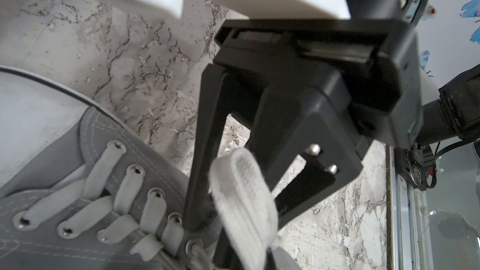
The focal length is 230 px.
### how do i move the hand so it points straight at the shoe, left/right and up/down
8.7 centimeters left and 1.5 centimeters up in the gripper frame.

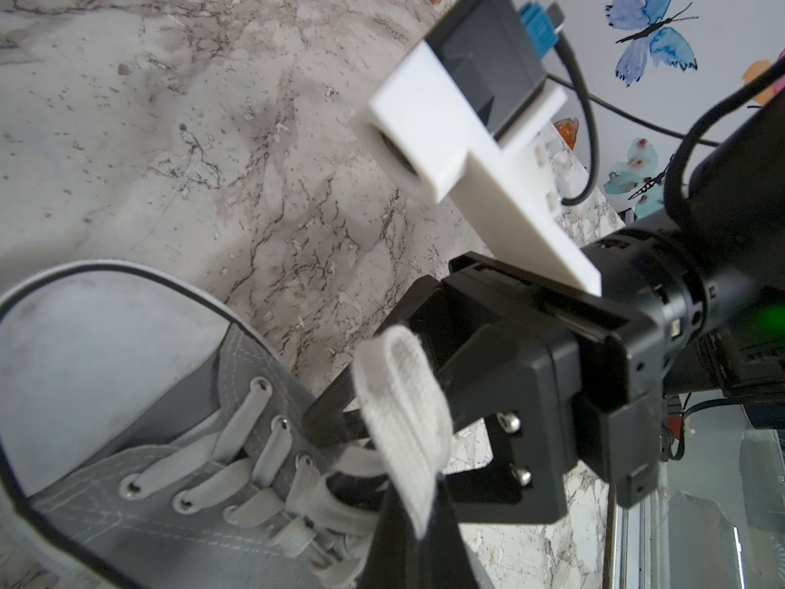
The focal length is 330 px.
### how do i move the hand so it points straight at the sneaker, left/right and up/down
9.1 centimeters left and 1.1 centimeters up in the gripper frame.

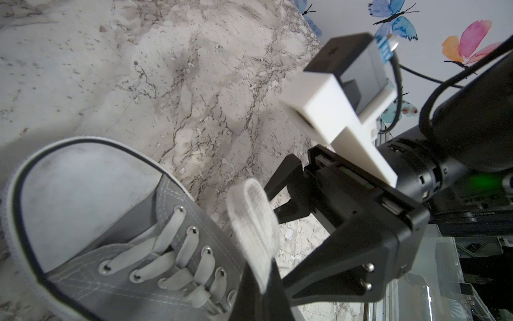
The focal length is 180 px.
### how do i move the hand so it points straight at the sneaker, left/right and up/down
7.7 centimeters left and 0.1 centimeters up in the gripper frame.

